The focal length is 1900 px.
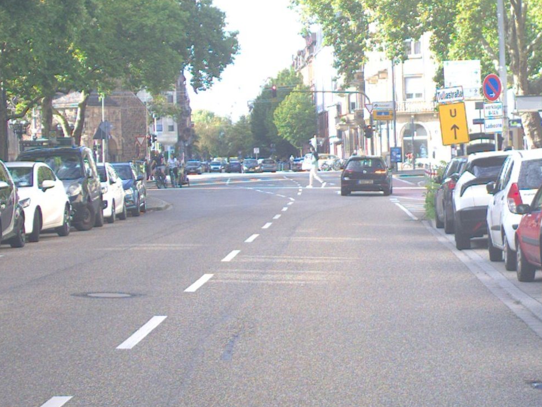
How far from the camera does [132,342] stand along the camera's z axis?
1502 centimetres

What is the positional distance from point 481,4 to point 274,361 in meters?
60.5

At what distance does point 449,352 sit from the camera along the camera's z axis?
14.6m

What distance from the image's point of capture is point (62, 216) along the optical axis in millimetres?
35240

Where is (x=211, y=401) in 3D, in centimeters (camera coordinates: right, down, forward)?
(-36, 120, 1157)

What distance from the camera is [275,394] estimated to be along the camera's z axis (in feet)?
39.3

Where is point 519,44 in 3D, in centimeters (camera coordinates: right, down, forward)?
(985, -624, 7471)

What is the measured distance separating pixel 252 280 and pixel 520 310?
15.9 ft

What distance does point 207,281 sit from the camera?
2211 centimetres

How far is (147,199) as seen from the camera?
49.6m

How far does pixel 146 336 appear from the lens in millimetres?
15549

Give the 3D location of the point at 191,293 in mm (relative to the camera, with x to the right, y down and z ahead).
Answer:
(-842, 949, 20195)

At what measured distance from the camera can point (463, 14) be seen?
7438 cm

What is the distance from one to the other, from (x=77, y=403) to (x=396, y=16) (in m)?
65.2

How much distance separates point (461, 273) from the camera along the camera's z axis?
24149 millimetres
